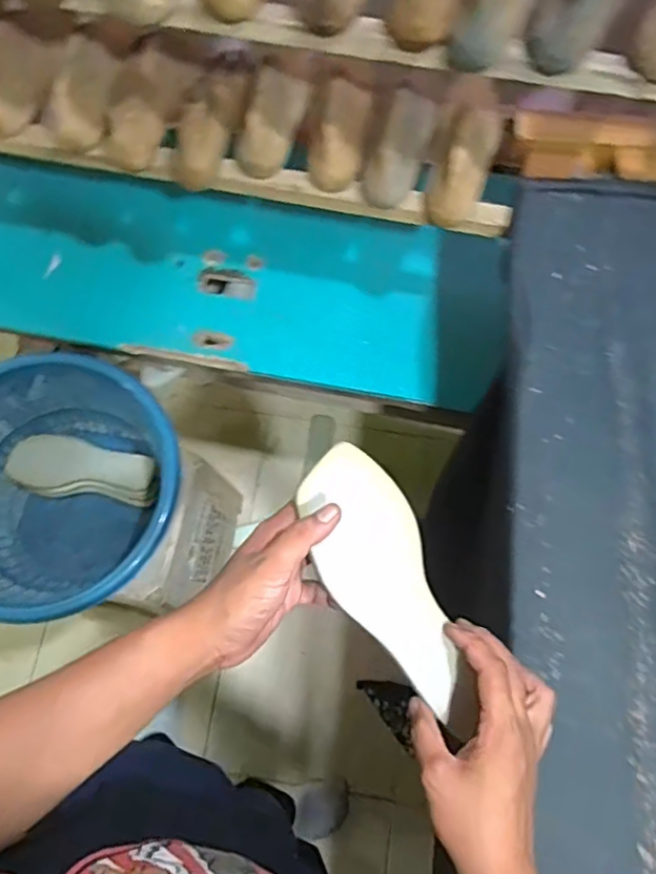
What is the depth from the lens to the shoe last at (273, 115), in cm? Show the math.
Opposite edges: (289, 73), (251, 177)
Physical size across the line of sight ≈ 13.1 cm
Size in pixels = √((289 - 251)² + (177 - 73)²) = 111 px
Focal length ≈ 630 px
Depth = focal length · physical size / size in pixels = 630 · 13.1 / 111 = 74.4 cm
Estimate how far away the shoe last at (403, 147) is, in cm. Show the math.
Opposite edges: (421, 95), (378, 207)
Physical size across the line of sight ≈ 14.2 cm
Size in pixels = √((421 - 378)² + (207 - 95)²) = 120 px
Depth = focal length · physical size / size in pixels = 630 · 14.2 / 120 = 74.5 cm
